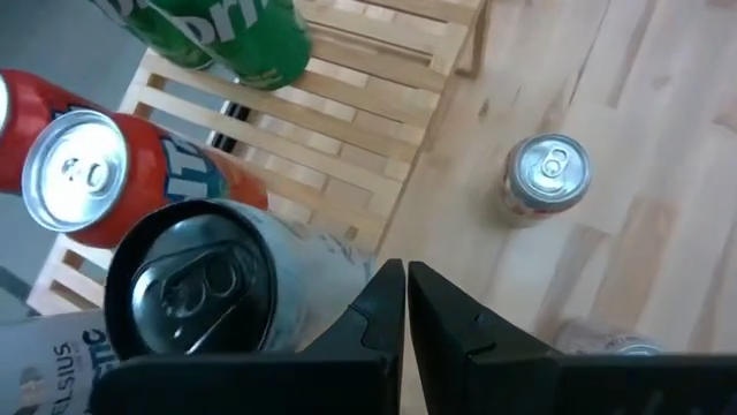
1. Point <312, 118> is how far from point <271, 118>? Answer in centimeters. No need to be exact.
4 centimeters
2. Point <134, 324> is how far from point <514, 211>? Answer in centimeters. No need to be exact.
29 centimeters
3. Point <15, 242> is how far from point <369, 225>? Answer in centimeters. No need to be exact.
201 centimeters
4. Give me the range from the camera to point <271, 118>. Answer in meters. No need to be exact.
0.29 meters
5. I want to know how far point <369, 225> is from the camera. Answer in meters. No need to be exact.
0.25 meters
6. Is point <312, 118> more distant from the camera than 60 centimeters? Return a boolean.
false
